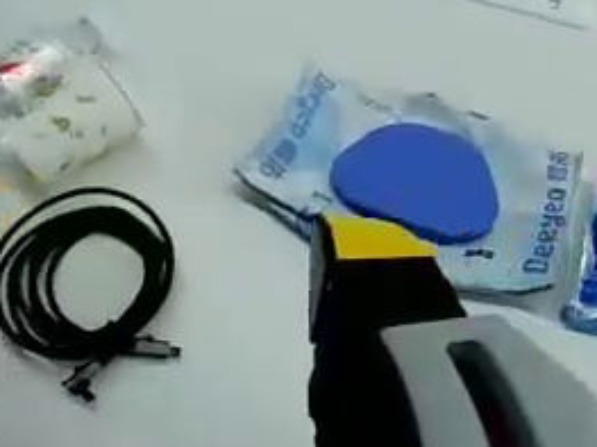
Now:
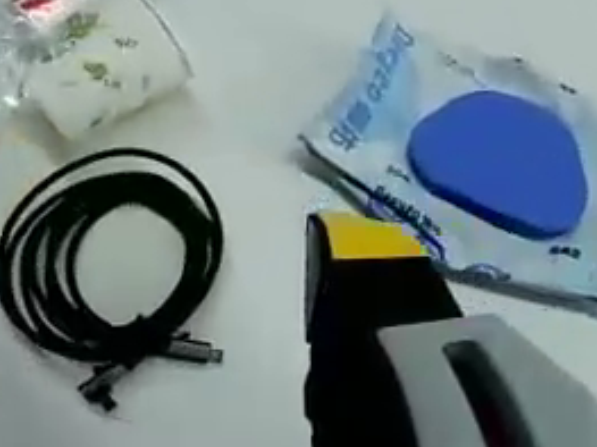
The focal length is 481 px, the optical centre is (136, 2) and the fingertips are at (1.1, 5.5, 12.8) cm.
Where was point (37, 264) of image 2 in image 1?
[21, 283]
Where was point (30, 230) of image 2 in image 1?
[15, 256]
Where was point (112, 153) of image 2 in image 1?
[79, 191]
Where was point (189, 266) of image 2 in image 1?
[147, 281]
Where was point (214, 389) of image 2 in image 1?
[175, 381]
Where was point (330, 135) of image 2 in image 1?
[260, 168]
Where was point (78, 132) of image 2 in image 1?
[49, 175]
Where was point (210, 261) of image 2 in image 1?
[165, 276]
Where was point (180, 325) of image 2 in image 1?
[142, 328]
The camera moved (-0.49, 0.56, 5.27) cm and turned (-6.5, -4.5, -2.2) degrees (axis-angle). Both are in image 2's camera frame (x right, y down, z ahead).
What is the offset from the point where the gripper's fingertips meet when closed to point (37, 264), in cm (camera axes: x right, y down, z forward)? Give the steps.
Same point in image 1: (21, 283)
Lens distortion: too large to triangulate
Depth by eye ~ 21.4 cm
Right of the camera ~ -5.1 cm
Down from the camera ~ 13.4 cm
From the fingertips = (right, down, depth) - fingertips = (-5.1, 13.4, 21.4) - (1.1, 5.5, 12.8) = (-6.2, 7.9, 8.6) cm
Between the fingers? no
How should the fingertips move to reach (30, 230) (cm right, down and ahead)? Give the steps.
Same point in image 1: (15, 256)
Lens distortion: too large to triangulate
Depth by eye ~ 22.8 cm
Right of the camera ~ -5.6 cm
Down from the camera ~ 12.1 cm
From the fingertips = (right, down, depth) - fingertips = (-5.6, 12.1, 22.8) - (1.1, 5.5, 12.8) = (-6.7, 6.6, 10.0) cm
Between the fingers? no
